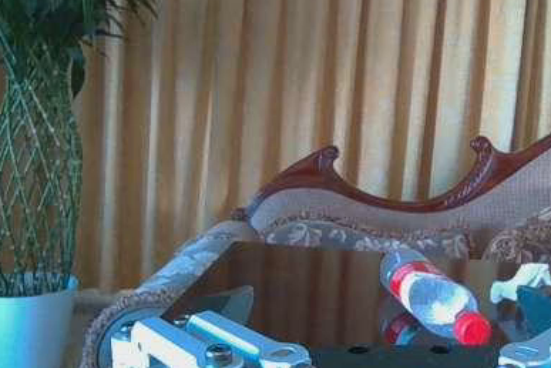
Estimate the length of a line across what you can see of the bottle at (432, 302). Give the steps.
Physical size ≈ 5.4 cm
Edge pixels: (420, 319), (450, 280)
Size in pixels = sqrt((450 - 420)^2 + (319 - 280)^2) = 49 px
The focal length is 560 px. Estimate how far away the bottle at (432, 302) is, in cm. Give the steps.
Depth = focal length * physical size / size in pixels = 560 * 5.4 / 49 = 61.7 cm
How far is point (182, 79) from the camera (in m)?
2.59
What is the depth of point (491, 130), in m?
2.59
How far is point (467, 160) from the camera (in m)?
2.59
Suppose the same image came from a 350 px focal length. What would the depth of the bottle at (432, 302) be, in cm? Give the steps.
Depth = focal length * physical size / size in pixels = 350 * 5.4 / 49 = 38.6 cm
